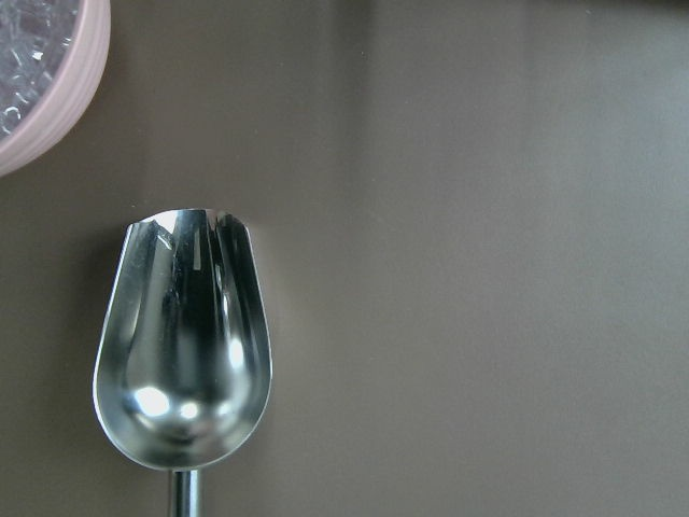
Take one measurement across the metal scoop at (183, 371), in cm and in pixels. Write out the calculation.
Real size ≈ 14.6 cm
Edge pixels: (164, 469), (215, 212)
Size in the image = sqrt((215 - 164)^2 + (469 - 212)^2) = 262 px
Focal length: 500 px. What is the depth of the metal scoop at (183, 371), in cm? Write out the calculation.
Depth = focal length * real size / size in the image = 500 * 14.6 / 262 = 27.9 cm
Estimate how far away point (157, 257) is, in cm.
29.0
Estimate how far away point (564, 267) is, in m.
0.320
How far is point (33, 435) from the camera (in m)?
0.307
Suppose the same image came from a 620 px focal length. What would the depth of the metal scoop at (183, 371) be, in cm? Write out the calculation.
Depth = focal length * real size / size in the image = 620 * 14.6 / 262 = 34.5 cm
